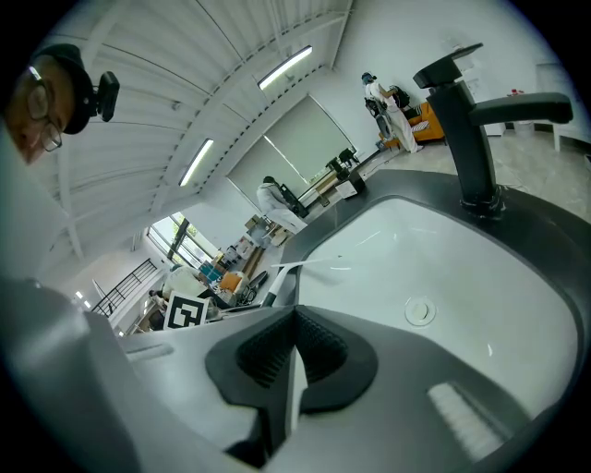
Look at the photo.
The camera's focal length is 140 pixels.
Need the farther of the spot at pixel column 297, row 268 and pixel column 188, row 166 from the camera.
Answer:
pixel column 188, row 166
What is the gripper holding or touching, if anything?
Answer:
A thin white strip or stick seems to be between its jaws
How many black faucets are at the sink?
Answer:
One
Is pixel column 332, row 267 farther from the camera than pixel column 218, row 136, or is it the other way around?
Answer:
I'd go with pixel column 218, row 136.
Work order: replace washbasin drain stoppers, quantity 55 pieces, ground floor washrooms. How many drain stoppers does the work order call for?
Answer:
55 pieces
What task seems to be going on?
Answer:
Possibly cleaning a sink
